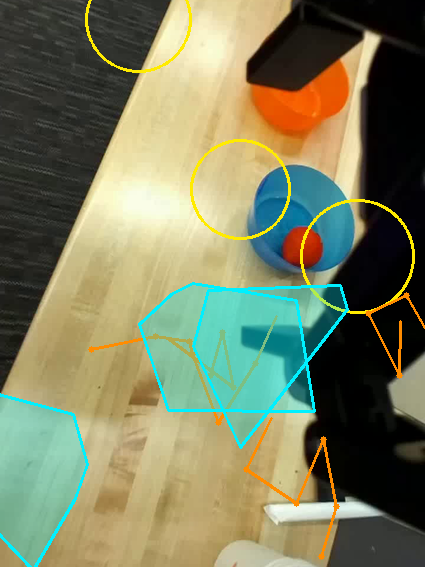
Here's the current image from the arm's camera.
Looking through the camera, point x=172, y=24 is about 0.524 m away.
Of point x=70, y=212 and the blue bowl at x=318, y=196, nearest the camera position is the blue bowl at x=318, y=196.
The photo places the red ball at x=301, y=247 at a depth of 0.447 m.
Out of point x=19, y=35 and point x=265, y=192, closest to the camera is point x=265, y=192.
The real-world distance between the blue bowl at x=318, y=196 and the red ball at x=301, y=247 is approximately 0.085 m.
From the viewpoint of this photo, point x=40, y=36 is 1.627 m away.
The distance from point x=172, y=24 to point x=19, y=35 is 1.406 m.
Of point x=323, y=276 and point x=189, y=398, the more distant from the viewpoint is point x=323, y=276.
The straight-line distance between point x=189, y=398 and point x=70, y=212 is 1.209 m.
